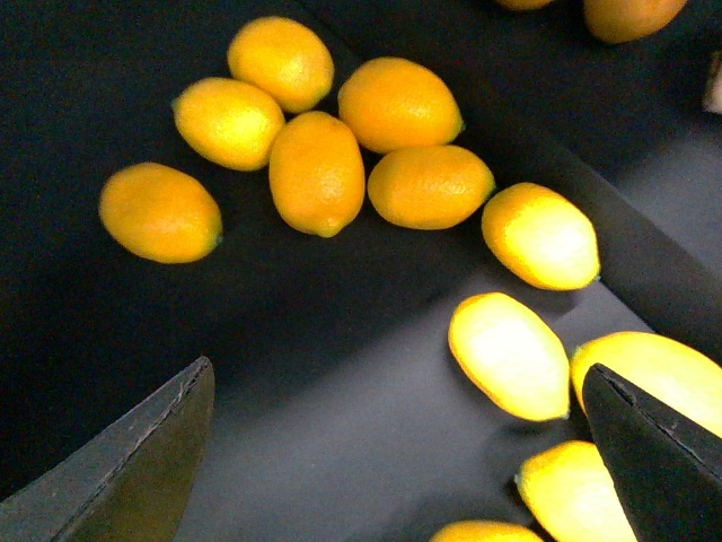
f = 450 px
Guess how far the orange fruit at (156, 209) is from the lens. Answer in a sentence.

Looking through the camera, the orange fruit at (156, 209) is about 29.3 cm away.

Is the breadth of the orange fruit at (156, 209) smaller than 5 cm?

no

